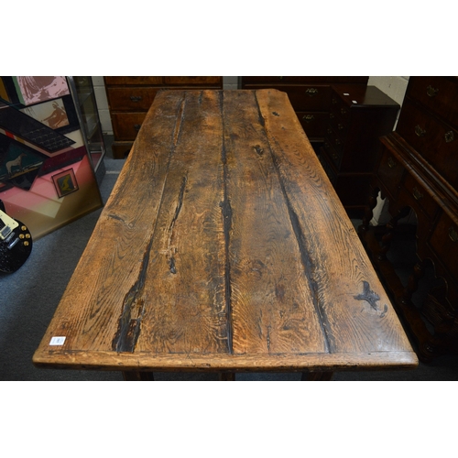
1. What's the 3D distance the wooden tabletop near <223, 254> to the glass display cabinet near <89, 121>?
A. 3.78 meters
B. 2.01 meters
B. 2.01 meters
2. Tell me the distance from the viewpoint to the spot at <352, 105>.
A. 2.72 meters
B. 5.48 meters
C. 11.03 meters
A. 2.72 meters
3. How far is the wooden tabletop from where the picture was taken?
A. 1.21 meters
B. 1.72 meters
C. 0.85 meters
B. 1.72 meters
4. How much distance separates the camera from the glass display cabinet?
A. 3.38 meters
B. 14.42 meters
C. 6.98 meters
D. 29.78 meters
A. 3.38 meters
